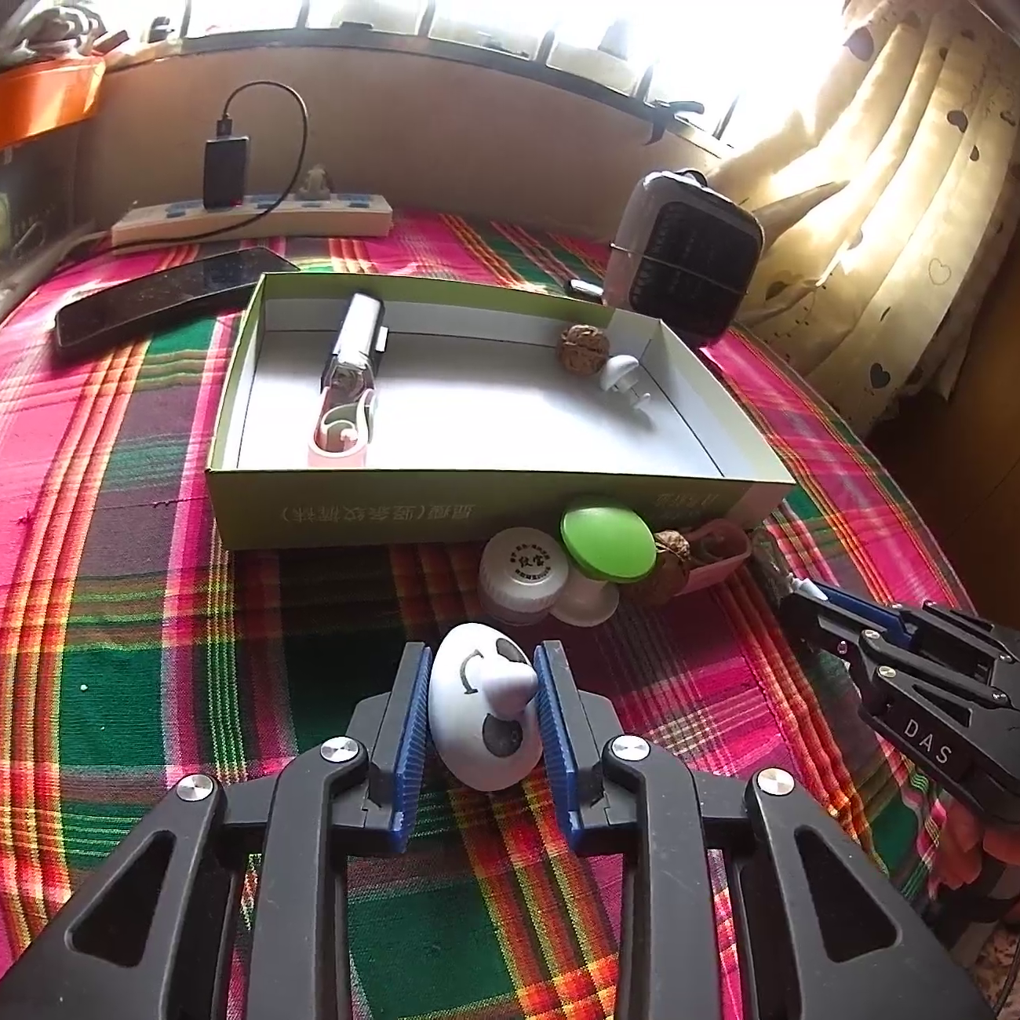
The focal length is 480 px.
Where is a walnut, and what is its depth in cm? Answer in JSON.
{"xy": [584, 350], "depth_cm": 24.4}
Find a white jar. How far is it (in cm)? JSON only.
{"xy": [525, 573], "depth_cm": 14.1}
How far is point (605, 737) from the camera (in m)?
0.081
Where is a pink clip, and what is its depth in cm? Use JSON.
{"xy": [340, 436], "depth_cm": 16.2}
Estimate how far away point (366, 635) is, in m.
0.139
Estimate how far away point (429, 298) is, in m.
0.232
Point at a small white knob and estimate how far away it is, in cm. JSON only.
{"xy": [621, 375], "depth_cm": 24.2}
